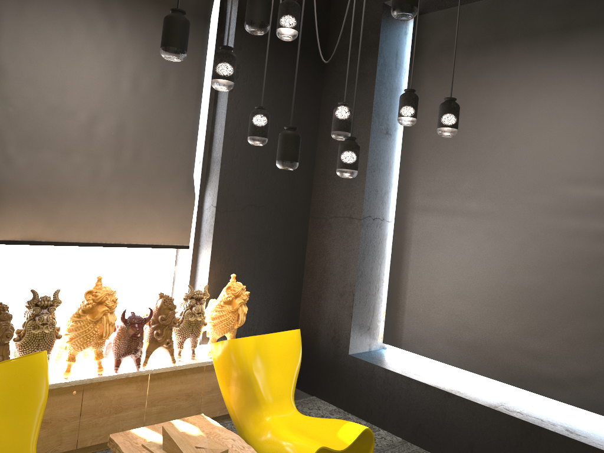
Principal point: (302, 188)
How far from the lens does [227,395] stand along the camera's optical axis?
11.2ft

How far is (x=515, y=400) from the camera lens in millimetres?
3873

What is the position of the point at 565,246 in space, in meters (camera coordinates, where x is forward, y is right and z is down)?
(3.80, 1.92, 0.42)

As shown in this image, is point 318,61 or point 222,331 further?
point 318,61

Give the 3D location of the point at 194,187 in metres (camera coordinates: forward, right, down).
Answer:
(4.56, -0.94, -0.01)

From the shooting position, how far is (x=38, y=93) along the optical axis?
3.66 meters

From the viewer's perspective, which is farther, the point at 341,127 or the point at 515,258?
the point at 515,258

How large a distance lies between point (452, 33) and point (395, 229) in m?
1.86

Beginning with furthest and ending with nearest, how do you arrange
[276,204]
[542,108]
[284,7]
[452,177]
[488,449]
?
[276,204]
[452,177]
[542,108]
[488,449]
[284,7]

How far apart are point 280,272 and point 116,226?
63.2 inches

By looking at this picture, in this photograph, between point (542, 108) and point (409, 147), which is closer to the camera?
point (542, 108)

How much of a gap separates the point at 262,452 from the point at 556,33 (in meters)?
3.66

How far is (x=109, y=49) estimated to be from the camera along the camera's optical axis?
400 centimetres

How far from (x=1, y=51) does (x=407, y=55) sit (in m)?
3.42

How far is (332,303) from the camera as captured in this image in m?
4.85

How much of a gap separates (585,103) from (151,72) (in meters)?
3.33

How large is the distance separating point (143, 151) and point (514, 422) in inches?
133

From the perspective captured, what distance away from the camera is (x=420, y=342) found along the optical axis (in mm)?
4611

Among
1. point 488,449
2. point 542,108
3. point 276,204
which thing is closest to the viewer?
point 488,449

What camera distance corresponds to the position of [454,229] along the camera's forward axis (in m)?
4.48

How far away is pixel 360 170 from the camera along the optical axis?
4769mm

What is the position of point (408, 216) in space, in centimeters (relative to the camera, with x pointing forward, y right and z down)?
(484, 99, 26)

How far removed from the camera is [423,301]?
182 inches
